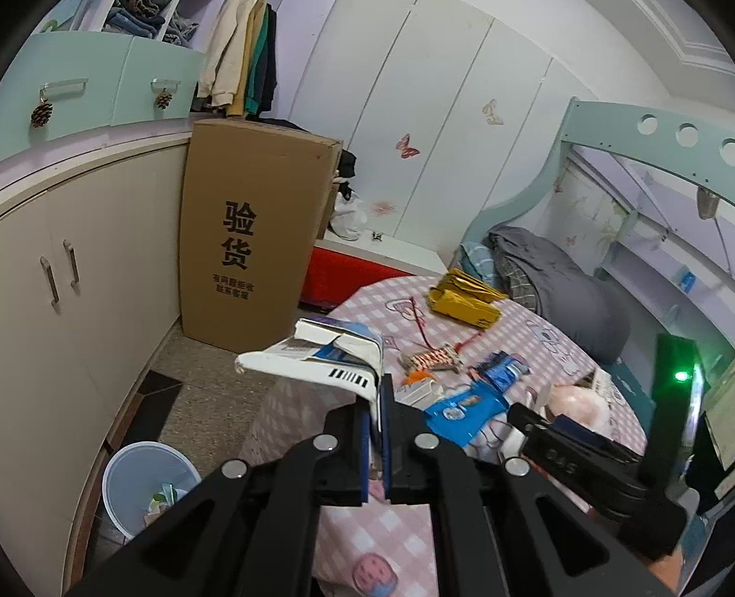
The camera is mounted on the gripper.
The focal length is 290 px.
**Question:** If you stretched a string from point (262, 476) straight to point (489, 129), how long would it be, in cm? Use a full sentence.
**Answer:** In the real scene, point (262, 476) and point (489, 129) are separated by 167.3 centimeters, point to point.

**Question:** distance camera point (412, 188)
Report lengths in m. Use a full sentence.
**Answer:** The distance from the camera to point (412, 188) is 1.458 meters.

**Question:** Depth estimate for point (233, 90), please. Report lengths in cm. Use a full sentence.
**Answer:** Point (233, 90) lies at roughly 73.4 centimeters from the camera.

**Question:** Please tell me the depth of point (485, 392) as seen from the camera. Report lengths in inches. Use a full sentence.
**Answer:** Relative to the camera, point (485, 392) sits at a depth of 10.2 inches.

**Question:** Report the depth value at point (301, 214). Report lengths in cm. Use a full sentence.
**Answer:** Along the camera's viewing axis, point (301, 214) is 80.5 centimeters out.

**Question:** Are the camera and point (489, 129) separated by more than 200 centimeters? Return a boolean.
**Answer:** False

